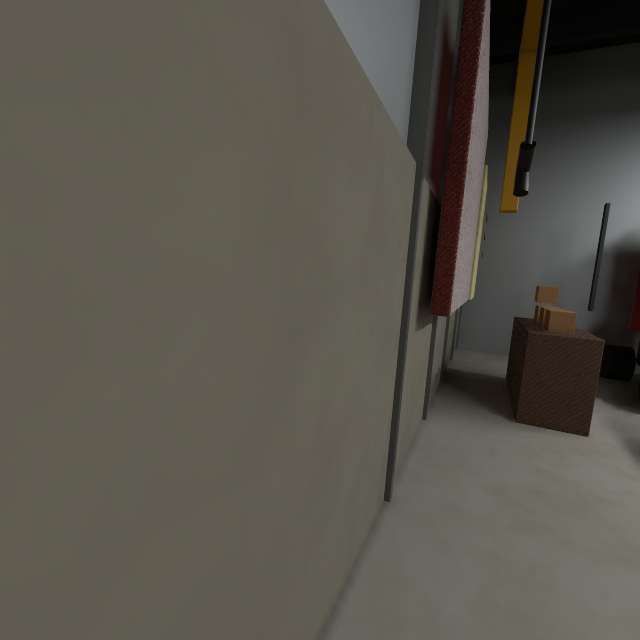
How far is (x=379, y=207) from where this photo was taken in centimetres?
116.7

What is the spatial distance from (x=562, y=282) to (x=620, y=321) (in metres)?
0.907

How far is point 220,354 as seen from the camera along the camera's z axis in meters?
0.527

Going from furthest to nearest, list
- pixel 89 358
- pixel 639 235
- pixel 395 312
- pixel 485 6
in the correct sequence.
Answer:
pixel 639 235
pixel 485 6
pixel 395 312
pixel 89 358

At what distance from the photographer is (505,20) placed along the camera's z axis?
13.940ft

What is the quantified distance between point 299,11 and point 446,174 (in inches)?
60.41

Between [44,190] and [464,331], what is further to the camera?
[464,331]

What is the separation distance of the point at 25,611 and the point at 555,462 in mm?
2744

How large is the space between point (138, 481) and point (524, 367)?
3.086m

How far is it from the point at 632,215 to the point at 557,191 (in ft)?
3.226

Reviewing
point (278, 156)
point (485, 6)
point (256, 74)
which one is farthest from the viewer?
point (485, 6)

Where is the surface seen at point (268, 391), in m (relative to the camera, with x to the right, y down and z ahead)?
(-0.094, 0.130, 0.663)

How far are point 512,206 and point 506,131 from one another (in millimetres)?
2923

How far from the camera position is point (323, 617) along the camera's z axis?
1.121 metres

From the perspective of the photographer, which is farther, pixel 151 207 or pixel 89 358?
pixel 151 207

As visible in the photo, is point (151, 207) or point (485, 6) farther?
point (485, 6)

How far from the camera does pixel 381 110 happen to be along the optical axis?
107.3cm

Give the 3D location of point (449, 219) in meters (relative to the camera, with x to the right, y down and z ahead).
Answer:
(0.697, -0.541, 1.959)

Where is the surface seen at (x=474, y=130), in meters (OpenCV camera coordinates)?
(0.883, -1.082, 2.078)

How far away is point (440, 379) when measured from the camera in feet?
13.024

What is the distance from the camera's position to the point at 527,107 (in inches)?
130.40

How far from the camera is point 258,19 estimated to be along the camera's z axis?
51.9 centimetres

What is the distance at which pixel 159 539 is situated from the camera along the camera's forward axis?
45.9 cm
